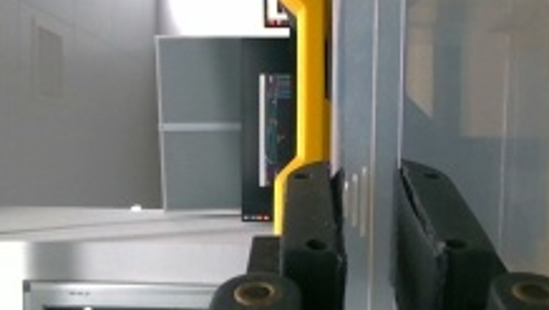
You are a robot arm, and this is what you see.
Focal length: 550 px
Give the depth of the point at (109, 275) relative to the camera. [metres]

Around 1.414m.

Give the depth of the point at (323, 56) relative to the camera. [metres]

Around 0.192m.

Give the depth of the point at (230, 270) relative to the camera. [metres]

Around 1.371m.

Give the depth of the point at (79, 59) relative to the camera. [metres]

Around 3.308m.

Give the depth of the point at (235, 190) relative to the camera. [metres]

Around 2.018m.

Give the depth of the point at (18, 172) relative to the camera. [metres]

Around 2.761m.

